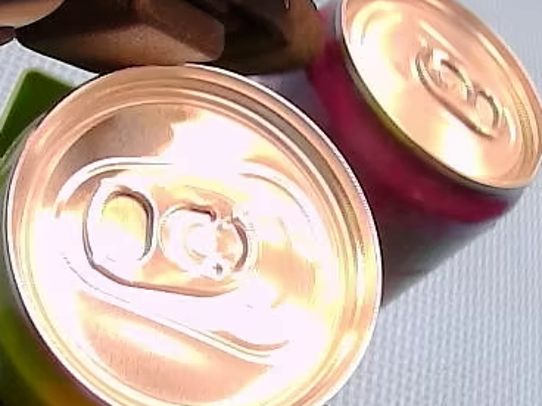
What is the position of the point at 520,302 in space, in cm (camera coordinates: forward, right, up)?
(39.6, 10.5, -3.9)

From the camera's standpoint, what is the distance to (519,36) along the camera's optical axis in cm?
50.9

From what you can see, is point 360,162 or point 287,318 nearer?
point 287,318

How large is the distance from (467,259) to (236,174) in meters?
0.270

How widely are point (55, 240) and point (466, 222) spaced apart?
0.310ft

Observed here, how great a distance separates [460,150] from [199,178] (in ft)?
0.219

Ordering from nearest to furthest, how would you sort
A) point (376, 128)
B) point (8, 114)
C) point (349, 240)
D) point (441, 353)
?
point (349, 240) → point (376, 128) → point (8, 114) → point (441, 353)

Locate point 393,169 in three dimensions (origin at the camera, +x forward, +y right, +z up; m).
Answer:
(0.181, 0.023, 0.006)

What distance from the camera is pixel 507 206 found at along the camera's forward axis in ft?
0.624

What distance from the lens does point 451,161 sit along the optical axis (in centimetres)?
18.0

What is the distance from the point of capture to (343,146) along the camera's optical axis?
0.599ft

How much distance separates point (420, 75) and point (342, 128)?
21 millimetres

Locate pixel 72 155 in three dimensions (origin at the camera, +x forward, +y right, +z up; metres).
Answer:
(0.126, -0.026, 0.006)

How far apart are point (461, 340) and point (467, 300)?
1.9 cm

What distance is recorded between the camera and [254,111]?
143mm

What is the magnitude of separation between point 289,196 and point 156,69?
0.026 meters

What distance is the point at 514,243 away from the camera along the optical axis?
41.4cm

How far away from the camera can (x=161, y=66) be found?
138 millimetres

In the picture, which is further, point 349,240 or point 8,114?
point 8,114

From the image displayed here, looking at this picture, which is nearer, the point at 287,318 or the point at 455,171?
the point at 287,318

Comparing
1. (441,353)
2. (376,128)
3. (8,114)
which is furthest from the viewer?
(441,353)

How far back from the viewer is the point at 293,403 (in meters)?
0.127

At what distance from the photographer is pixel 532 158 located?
0.194 m
